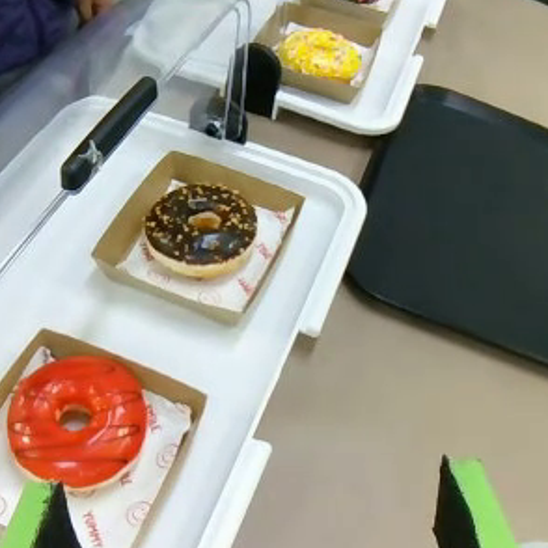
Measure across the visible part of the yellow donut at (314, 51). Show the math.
Physical span ≈ 9.3 cm
Opposite edges: (279, 44), (360, 60)
Span in pixels = sqrt((360 - 279)^2 + (60 - 44)^2) = 83 px
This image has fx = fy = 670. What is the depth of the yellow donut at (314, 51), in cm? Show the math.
Distance = focal length * physical span / span in pixels = 670 * 9.3 / 83 = 75.1 cm
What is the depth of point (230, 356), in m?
0.501
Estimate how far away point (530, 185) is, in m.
0.667
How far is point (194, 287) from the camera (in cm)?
53.2
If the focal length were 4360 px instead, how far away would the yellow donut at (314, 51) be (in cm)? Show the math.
Distance = focal length * physical span / span in pixels = 4360 * 9.3 / 83 = 488.5 cm
